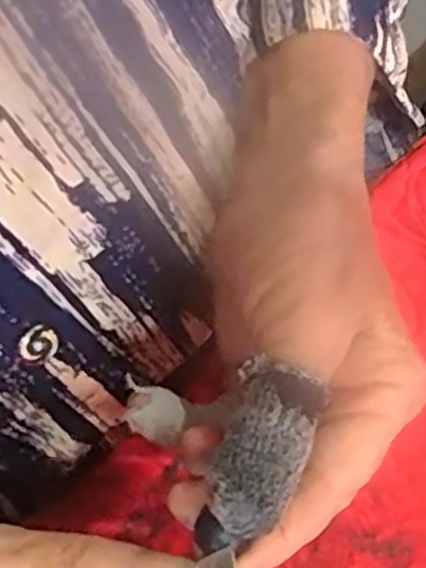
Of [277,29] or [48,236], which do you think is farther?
[277,29]

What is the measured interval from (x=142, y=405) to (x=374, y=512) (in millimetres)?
96

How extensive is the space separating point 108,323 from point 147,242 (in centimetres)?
2.9

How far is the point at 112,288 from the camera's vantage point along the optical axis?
23.9 cm

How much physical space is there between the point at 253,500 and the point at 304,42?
160mm

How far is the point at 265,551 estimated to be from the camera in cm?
19.0

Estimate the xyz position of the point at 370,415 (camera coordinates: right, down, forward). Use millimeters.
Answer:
(45, 38, 206)

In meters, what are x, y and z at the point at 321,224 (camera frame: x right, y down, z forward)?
(0.031, -0.016, 0.211)

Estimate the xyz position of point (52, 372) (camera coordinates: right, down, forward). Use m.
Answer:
(-0.048, 0.028, 0.233)

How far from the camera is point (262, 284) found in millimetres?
208

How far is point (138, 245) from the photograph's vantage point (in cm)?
23.6

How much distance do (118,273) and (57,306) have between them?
0.021 metres

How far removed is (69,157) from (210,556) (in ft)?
0.366

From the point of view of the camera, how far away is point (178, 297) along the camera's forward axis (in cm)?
25.6

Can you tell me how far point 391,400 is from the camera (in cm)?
20.8

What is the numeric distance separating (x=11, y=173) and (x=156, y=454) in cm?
11.2

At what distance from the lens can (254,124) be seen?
0.850 feet

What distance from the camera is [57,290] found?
0.230 m

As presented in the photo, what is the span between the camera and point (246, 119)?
262 millimetres
